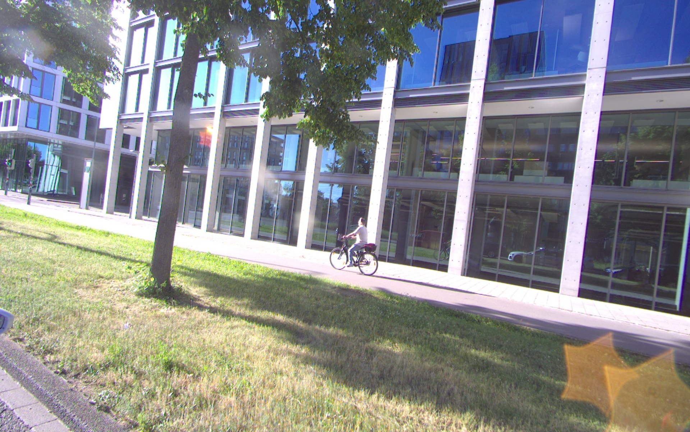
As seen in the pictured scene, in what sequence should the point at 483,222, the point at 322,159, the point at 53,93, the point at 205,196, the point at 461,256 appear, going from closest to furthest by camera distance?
the point at 461,256
the point at 483,222
the point at 322,159
the point at 205,196
the point at 53,93

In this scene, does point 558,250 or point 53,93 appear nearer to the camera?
point 558,250

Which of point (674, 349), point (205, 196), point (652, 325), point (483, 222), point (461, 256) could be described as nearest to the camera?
point (674, 349)

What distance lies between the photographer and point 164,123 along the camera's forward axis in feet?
81.4

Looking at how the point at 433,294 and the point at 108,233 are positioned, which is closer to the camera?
the point at 433,294

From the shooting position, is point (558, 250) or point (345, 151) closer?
point (345, 151)

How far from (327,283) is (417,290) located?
8.43 ft

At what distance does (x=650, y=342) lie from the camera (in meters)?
6.97

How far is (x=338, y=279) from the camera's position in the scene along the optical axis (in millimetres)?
9968

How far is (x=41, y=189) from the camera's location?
43.5 meters

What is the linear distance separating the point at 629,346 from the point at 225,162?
25329 millimetres

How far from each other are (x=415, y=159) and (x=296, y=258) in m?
8.57

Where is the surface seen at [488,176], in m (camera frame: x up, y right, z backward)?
(2.18, 6.61, -16.48)

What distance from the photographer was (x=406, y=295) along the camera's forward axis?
758 centimetres

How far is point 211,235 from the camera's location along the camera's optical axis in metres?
19.1

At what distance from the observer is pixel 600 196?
42.3 feet

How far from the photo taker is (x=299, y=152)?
20.4 m

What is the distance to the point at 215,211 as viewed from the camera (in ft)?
70.9

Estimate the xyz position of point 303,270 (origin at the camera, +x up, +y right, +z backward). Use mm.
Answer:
(-1321, -1307, -10788)

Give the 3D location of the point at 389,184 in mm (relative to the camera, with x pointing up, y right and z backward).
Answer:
(1912, 2074, -17190)

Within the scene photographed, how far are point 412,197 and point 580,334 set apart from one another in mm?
10709

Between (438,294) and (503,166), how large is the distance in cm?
1896

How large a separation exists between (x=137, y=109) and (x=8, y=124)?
25021 millimetres
